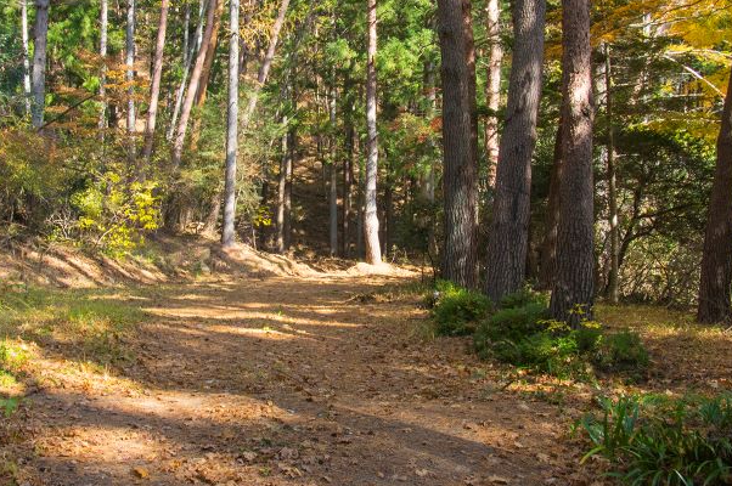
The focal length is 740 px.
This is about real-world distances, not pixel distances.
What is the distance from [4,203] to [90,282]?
90.7 inches

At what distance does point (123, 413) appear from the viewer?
5382 millimetres

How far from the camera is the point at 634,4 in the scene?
38.4ft

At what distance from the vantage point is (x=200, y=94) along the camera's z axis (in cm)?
2461

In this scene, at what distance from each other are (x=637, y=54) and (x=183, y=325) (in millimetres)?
10206

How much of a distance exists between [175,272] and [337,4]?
13.4 metres

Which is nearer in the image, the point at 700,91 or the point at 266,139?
the point at 700,91

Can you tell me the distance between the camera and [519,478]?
4717 millimetres

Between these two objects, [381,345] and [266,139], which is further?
[266,139]

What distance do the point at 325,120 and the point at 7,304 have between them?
21.6 meters

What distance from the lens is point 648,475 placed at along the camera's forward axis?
174 inches

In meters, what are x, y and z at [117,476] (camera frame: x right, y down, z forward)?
(-1.48, 1.39, 4.34)

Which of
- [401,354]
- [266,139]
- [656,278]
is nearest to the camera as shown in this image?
[401,354]

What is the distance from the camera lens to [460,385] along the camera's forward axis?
694 cm

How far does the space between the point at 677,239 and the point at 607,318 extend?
187 inches

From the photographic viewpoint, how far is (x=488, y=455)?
5.08 m

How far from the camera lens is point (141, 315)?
913cm

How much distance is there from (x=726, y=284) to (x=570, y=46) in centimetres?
440

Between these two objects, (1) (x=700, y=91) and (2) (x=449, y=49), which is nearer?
(2) (x=449, y=49)

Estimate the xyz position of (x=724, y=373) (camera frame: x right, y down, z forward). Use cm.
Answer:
(327, 120, 719)

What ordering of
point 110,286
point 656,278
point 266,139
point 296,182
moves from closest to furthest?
point 110,286 → point 656,278 → point 266,139 → point 296,182

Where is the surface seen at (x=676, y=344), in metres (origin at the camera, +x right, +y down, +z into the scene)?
(3.48, 1.14, 8.76)

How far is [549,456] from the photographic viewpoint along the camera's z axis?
5.05m
